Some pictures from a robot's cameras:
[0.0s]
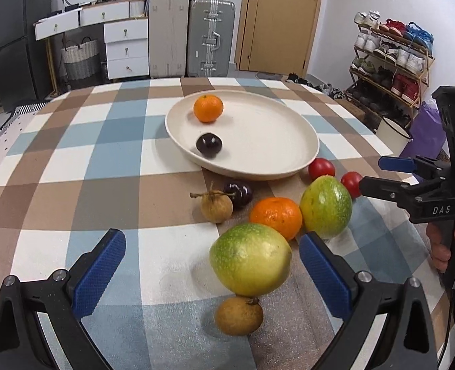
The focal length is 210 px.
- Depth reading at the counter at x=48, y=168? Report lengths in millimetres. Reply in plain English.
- Measured from the camera, the counter at x=48, y=168 is 205mm away.
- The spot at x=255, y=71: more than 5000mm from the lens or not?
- nope
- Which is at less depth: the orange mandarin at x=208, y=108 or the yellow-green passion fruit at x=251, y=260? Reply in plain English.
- Comparing the orange mandarin at x=208, y=108 and the yellow-green passion fruit at x=251, y=260, the smaller distance from the camera belongs to the yellow-green passion fruit.
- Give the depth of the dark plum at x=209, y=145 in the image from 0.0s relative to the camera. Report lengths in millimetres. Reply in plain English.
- The camera sees the dark plum at x=209, y=145 in the image from 0.0s at a depth of 241mm.
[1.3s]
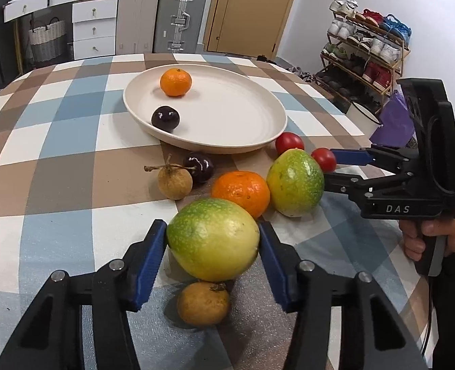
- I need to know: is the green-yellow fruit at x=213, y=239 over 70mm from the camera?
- yep
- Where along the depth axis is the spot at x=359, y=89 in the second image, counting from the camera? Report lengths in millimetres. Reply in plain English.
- Along the camera's viewing axis, the spot at x=359, y=89 in the second image is 1485mm out.
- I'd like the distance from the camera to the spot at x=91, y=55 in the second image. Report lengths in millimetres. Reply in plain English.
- The spot at x=91, y=55 in the second image is at a depth of 1225mm.
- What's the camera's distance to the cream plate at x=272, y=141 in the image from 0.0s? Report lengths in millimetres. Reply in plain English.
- The camera's distance to the cream plate at x=272, y=141 in the image from 0.0s comes out to 309mm.
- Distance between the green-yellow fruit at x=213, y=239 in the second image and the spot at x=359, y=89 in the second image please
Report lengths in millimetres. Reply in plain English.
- The vector from the green-yellow fruit at x=213, y=239 in the second image to the spot at x=359, y=89 in the second image has a length of 2040mm.
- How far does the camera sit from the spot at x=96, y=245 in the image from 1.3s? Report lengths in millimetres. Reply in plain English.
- Looking through the camera, the spot at x=96, y=245 in the image from 1.3s is about 135mm away.
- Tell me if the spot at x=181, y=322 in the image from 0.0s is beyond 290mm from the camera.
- nope
